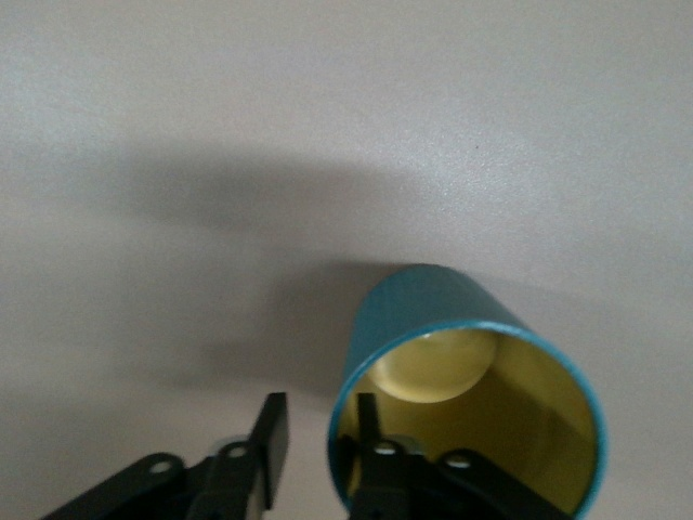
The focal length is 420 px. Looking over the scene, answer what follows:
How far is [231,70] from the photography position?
7.72 inches

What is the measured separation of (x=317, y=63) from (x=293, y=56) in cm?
1.1

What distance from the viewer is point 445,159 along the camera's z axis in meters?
0.20

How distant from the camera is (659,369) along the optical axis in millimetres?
217

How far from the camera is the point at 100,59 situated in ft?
0.65

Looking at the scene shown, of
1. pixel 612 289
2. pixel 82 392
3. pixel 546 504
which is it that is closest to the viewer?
pixel 546 504

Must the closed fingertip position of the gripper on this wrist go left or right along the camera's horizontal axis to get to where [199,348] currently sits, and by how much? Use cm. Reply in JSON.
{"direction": "left", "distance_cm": 6.9}

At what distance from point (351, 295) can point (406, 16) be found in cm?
13.3

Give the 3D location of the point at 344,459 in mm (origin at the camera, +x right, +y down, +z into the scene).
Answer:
(-1, 61, 128)

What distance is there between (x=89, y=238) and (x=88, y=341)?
0.186 ft

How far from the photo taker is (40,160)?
207 millimetres

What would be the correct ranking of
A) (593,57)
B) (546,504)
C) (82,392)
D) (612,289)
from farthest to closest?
(82,392), (612,289), (593,57), (546,504)

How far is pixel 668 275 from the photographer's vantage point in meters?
0.21

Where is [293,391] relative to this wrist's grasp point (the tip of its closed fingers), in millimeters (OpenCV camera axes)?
(-19, 10, 62)

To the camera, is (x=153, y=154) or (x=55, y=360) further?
(x=55, y=360)

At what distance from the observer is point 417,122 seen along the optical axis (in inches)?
7.78

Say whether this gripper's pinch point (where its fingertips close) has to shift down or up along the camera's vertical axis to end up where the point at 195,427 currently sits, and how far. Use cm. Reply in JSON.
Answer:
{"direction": "down", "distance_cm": 3.3}

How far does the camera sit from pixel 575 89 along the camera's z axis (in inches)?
7.57

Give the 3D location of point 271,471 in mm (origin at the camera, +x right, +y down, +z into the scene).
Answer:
(-25, 66, 131)

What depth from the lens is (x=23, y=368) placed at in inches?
9.02

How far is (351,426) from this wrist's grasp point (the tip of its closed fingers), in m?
0.02

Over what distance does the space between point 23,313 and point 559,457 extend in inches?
10.32

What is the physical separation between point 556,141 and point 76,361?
0.27m

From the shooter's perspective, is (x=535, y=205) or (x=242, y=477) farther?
(x=535, y=205)

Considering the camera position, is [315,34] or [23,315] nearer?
[315,34]

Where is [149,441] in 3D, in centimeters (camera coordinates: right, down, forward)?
(-11.3, 10.2, 23.5)

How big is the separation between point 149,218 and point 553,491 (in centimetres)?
20.7
